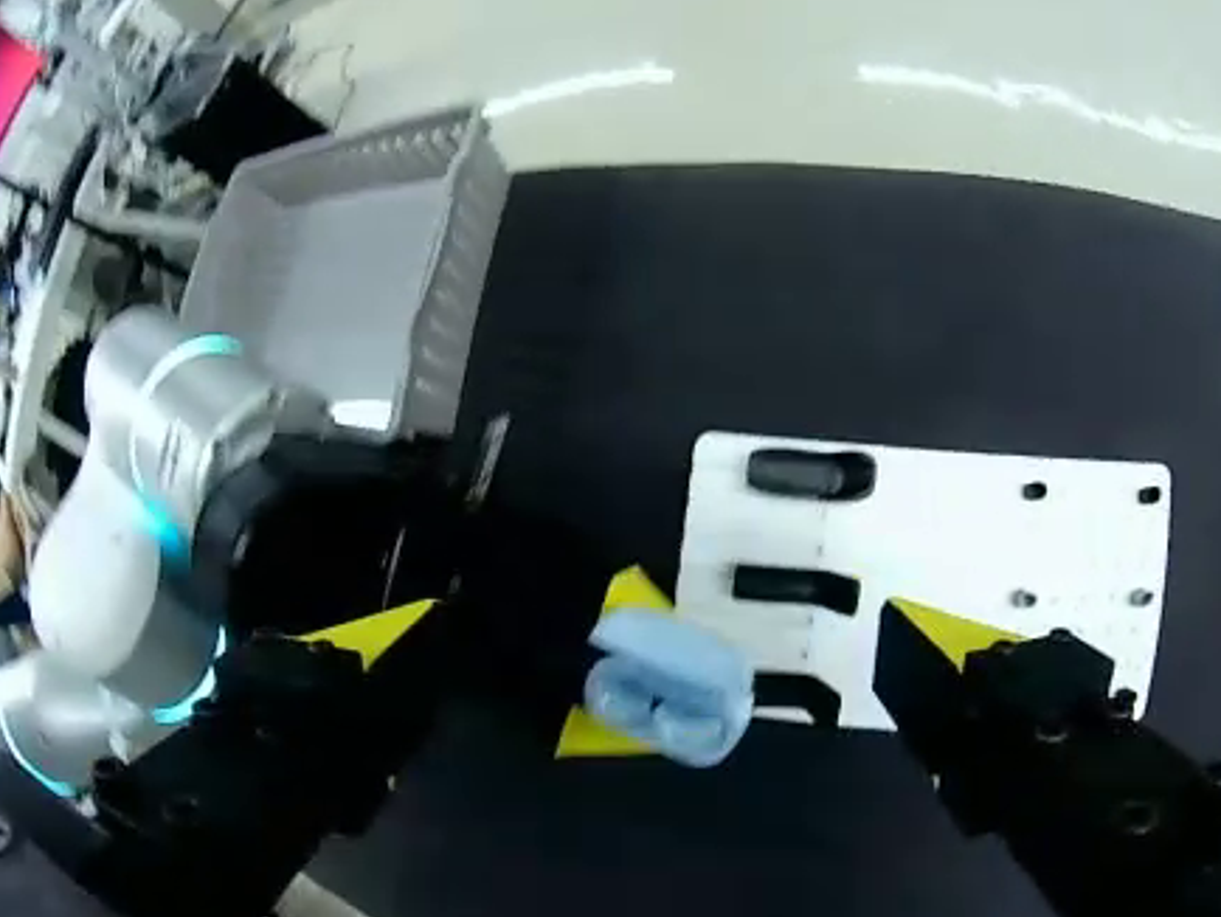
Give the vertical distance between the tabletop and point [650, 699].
roughly 0.176 m
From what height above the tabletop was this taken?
roughly 0.340 m
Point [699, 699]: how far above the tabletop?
roughly 0.180 m
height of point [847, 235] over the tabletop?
roughly 0.000 m
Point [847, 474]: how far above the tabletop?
roughly 0.033 m
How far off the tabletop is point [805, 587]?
roughly 0.026 m
